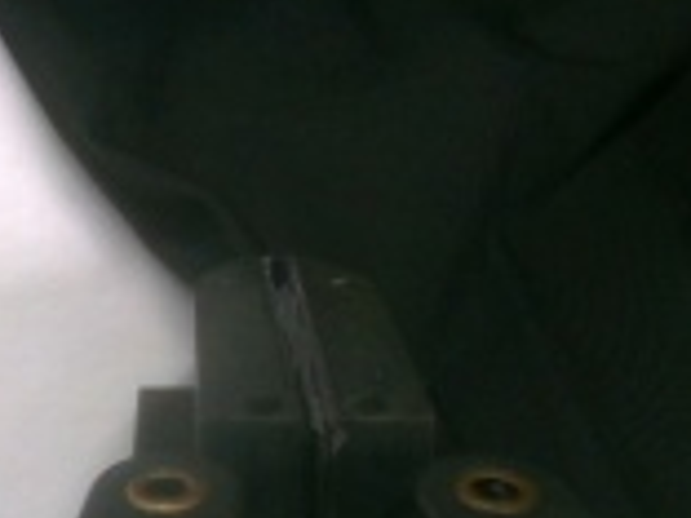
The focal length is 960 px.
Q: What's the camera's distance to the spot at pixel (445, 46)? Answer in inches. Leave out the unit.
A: 6.4
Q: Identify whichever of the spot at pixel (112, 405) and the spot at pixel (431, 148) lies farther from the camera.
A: spot at pixel (431, 148)
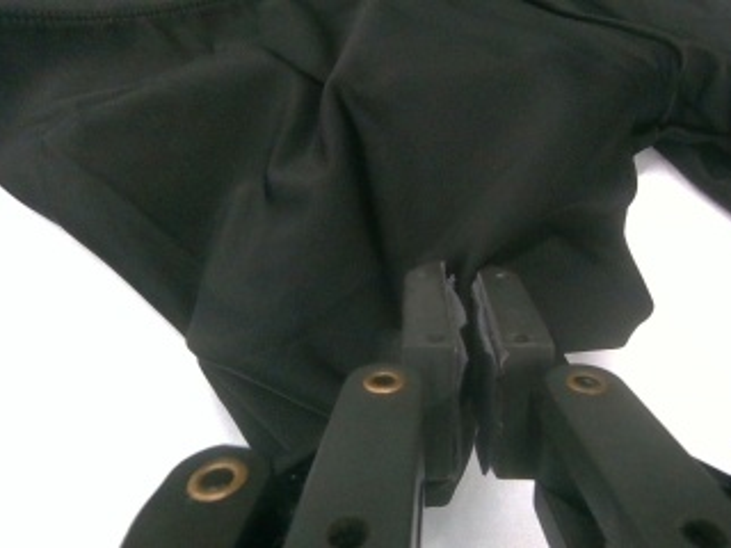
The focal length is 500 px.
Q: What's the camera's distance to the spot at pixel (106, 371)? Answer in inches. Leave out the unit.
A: 5.2
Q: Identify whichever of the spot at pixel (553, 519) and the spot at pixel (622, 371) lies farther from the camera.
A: spot at pixel (622, 371)
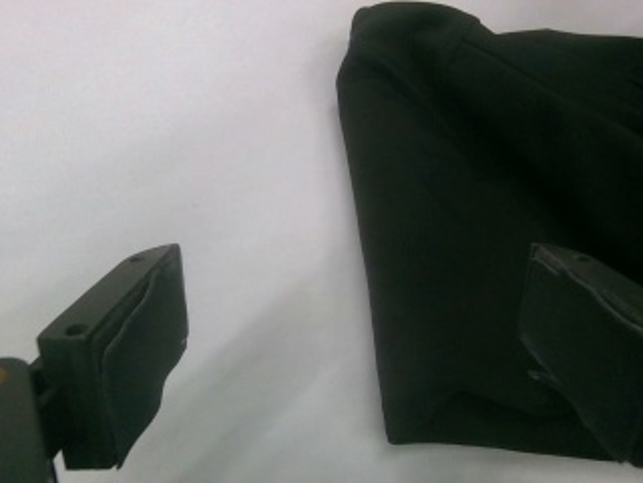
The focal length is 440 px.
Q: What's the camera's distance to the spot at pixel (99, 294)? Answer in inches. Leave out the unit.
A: 2.9
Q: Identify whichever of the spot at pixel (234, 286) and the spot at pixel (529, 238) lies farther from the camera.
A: spot at pixel (529, 238)
